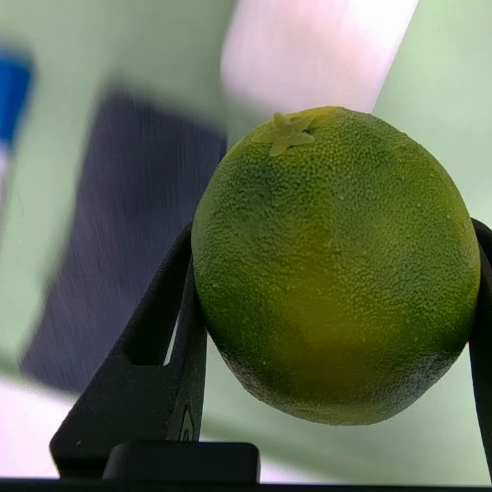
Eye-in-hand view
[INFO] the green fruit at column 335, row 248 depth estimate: 8.2 cm
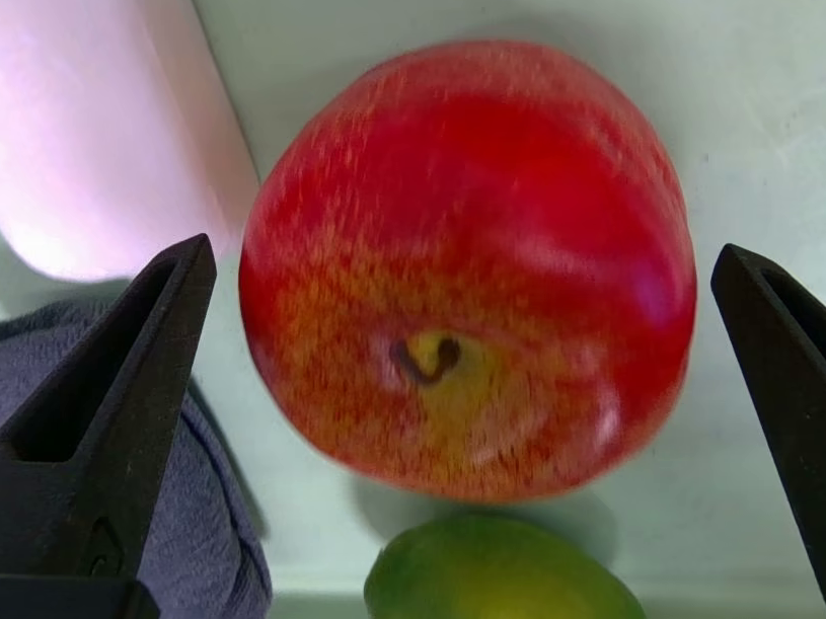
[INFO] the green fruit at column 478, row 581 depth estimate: 16.9 cm
